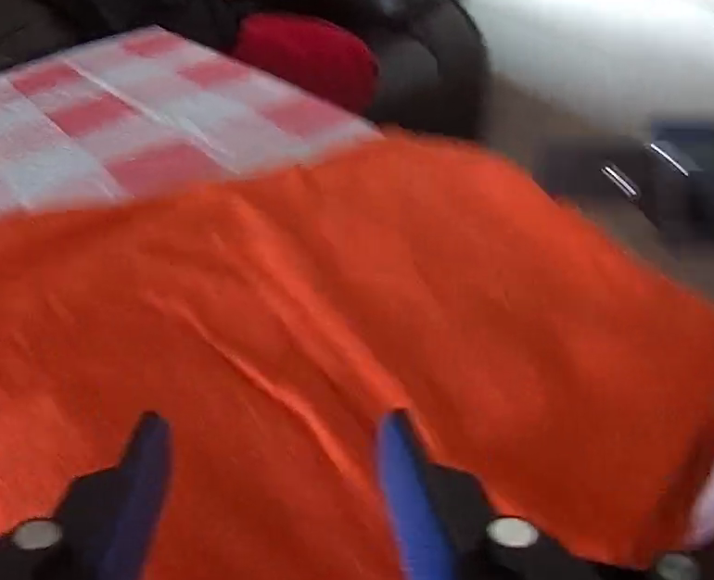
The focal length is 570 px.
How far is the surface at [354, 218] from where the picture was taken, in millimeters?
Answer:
Roughly 256 millimeters.
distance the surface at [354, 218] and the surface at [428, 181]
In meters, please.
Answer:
approx 0.052 meters
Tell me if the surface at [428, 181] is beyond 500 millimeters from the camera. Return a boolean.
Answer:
False
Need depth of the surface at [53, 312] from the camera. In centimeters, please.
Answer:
18.9 centimeters from the camera.
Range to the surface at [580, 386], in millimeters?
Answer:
About 195 millimeters from the camera.
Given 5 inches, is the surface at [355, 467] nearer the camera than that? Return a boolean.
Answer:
False
